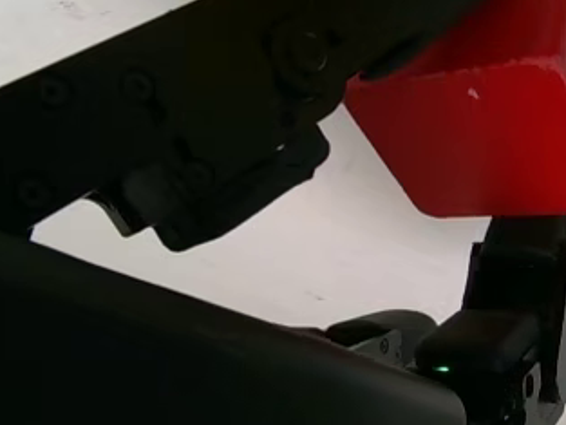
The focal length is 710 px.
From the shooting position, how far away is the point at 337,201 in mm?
299

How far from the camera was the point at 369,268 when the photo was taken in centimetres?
35.3

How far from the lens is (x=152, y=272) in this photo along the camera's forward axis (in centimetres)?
44.9

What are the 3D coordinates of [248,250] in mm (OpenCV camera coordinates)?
(-16, 20, 377)

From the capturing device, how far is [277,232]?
347 millimetres

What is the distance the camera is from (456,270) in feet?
1.077

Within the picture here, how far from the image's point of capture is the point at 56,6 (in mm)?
235

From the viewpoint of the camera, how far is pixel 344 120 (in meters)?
0.243

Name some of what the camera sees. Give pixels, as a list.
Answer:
- red block (507, 80)

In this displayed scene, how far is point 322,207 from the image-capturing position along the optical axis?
308mm

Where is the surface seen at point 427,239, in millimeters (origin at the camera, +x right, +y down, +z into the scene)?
(64, 12, 308)
